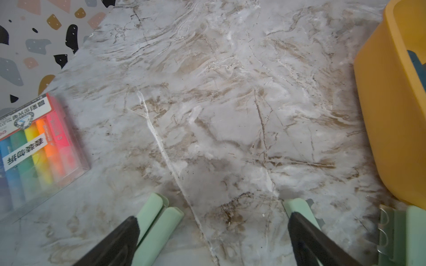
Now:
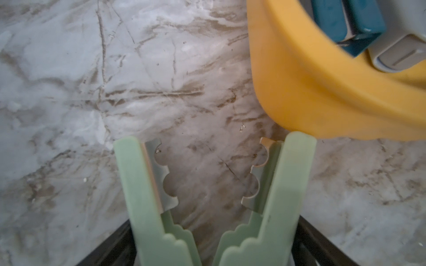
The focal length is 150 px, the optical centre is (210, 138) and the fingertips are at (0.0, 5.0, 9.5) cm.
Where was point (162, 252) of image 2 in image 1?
out of view
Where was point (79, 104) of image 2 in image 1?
[252, 161]
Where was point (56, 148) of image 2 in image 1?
[240, 189]
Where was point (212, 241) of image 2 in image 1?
out of view
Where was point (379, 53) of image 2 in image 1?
out of view
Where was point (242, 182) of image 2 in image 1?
[373, 236]
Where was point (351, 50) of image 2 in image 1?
out of view
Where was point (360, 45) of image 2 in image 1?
out of view
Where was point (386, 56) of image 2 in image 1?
out of view
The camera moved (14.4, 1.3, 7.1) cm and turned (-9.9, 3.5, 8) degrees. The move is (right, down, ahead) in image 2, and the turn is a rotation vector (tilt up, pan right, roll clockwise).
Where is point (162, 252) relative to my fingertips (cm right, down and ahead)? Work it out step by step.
In image 1: out of view, so can't triangulate
Depth: about 7.0 cm
Right of the camera: about -2.3 cm
Down from the camera: about 5.0 cm
Offset = (right, down, depth) - fingertips = (-2.3, 5.0, 7.0) - (0.0, 5.0, 9.5) = (-2.3, 0.0, -2.5) cm
Would closing now pinch that exact spot? maybe
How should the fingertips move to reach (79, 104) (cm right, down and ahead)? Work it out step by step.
In image 1: (252, 161)
Lens distortion: small
Without the rotation = (252, 161) rotated by (9.9, -3.5, -8) degrees = (243, 130)
Parallax in x = 243 - 79 = 164 px
Pixels from centre = 243 - 210 = 33 px
Depth = (focal length * move right - pixels from centre * move ahead) / parallax = (150 * 14.4 - 33 * 7.1) / 164 = (2160 - 234.3) / 164 = 1925.7 / 164 = 11.7 cm
Right of the camera = (x - centre x) * depth / focal length = (79 - 210) * 11.7 / 150 = -10.2 cm
Down from the camera = (y - centre y) * depth / focal length = (104 - 138) * 11.7 / 150 = -2.7 cm
Offset = (right, down, depth) - fingertips = (-10.2, -2.7, 11.7) - (0.0, 5.0, 9.5) = (-10.2, -7.7, 2.2) cm
Would closing now pinch that exact spot? no
